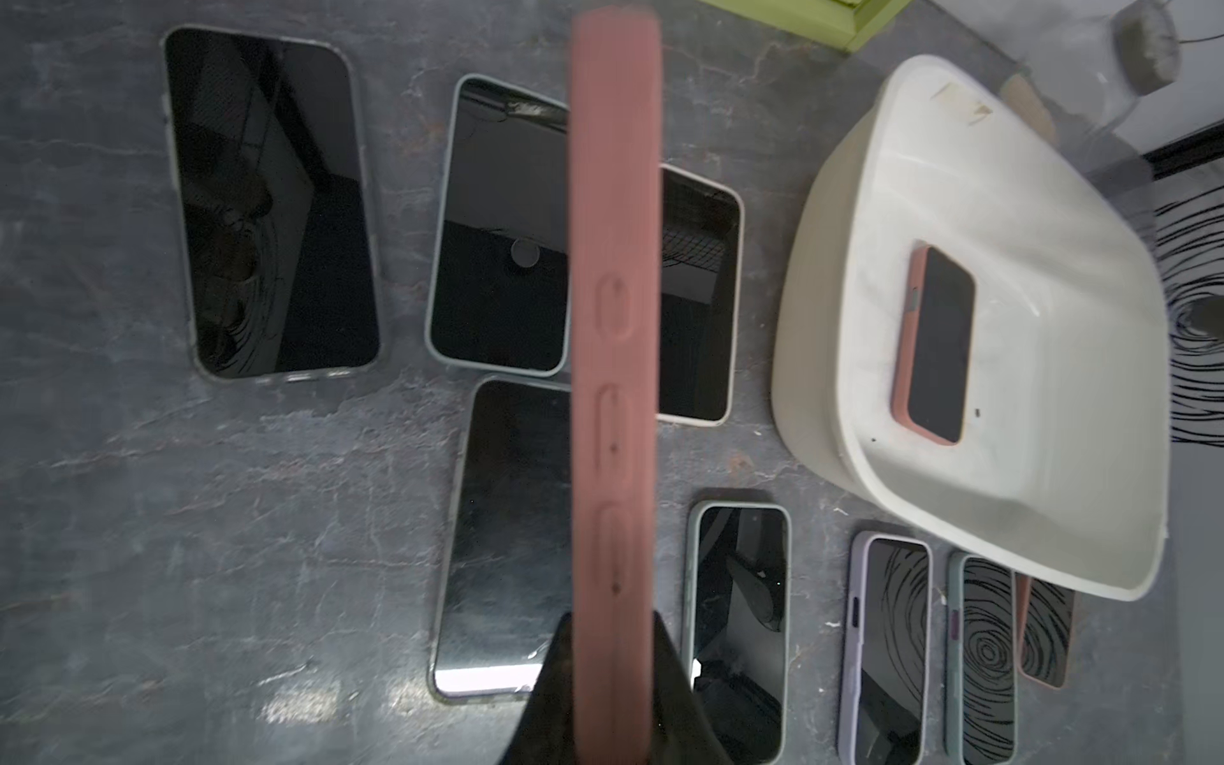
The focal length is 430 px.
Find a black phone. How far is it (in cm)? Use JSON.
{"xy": [269, 176], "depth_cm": 19.9}
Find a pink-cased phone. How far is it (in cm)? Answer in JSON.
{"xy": [618, 49], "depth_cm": 4.8}
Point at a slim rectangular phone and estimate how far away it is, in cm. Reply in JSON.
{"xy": [890, 561], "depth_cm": 31.7}
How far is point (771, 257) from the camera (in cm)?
31.1
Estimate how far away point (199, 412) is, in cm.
18.6
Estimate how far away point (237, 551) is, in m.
0.186
